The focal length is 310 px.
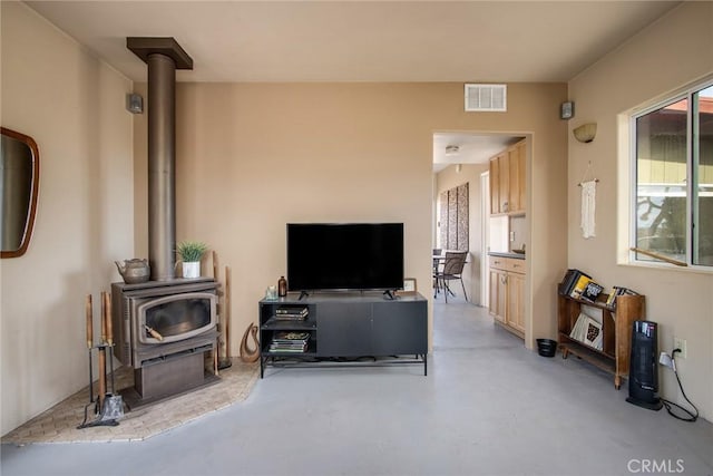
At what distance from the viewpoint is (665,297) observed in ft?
7.34

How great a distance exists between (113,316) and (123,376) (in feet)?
2.65

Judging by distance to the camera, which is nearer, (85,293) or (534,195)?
(85,293)

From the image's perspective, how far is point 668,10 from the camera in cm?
216

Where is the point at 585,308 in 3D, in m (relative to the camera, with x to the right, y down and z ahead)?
(2.19, 0.67, 2.96)

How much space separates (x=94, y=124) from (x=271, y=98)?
4.93ft

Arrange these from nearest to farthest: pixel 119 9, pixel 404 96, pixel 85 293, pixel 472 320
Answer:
pixel 119 9, pixel 85 293, pixel 404 96, pixel 472 320

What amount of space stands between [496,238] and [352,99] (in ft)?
10.4

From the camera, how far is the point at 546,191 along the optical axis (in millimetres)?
3232

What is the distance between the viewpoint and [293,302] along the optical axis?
266cm

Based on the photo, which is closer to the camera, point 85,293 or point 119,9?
point 119,9

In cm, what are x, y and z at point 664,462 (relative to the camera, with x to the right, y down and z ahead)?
(164, 120, 165)

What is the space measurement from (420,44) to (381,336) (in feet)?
7.97

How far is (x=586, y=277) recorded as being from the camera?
9.48 ft

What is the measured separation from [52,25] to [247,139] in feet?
4.96

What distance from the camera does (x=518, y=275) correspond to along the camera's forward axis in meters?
3.63

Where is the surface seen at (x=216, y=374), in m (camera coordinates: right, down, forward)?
(-1.20, 1.16, 2.65)

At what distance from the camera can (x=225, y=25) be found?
227 centimetres

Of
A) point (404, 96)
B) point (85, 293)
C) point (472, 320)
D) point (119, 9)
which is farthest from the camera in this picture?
point (472, 320)

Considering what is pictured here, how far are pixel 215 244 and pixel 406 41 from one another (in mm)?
2513

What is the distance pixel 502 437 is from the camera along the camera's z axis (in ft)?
6.09

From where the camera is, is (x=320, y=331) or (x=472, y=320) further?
(x=472, y=320)

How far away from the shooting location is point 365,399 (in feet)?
7.59
